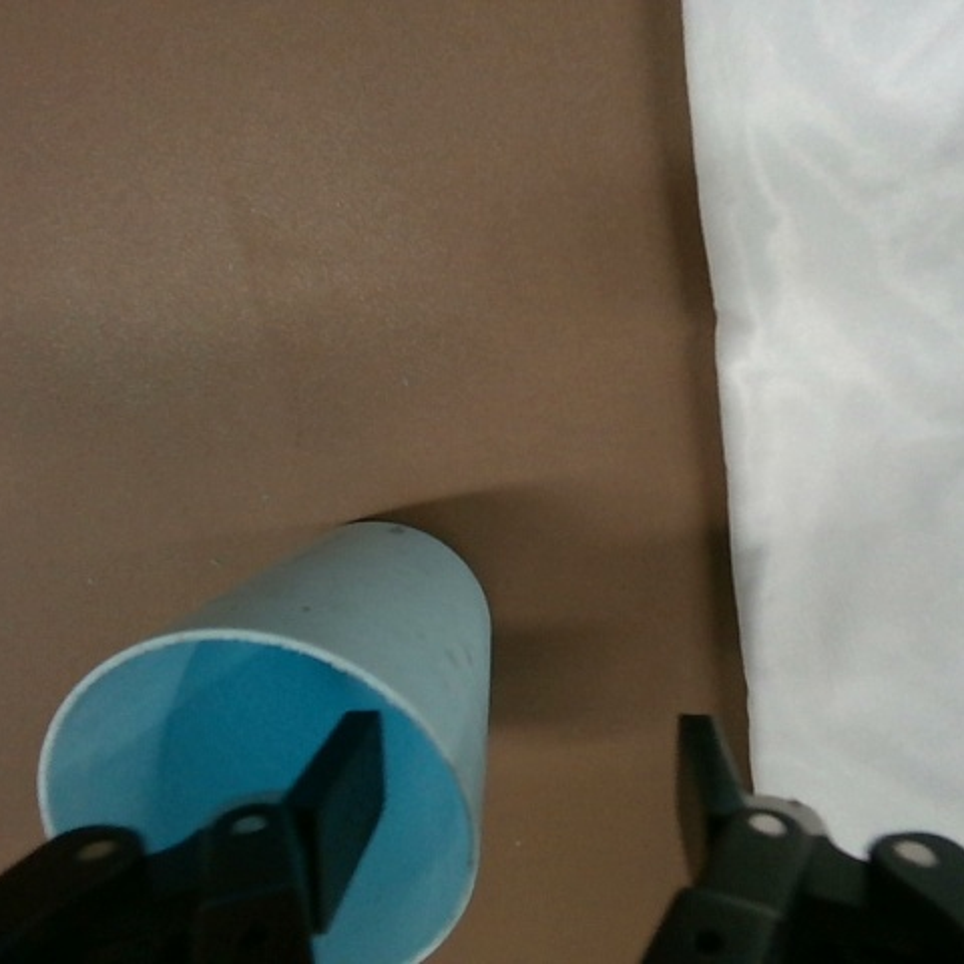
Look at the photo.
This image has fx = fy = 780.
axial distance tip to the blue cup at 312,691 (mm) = 45
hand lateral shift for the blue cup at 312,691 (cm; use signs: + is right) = -6.1
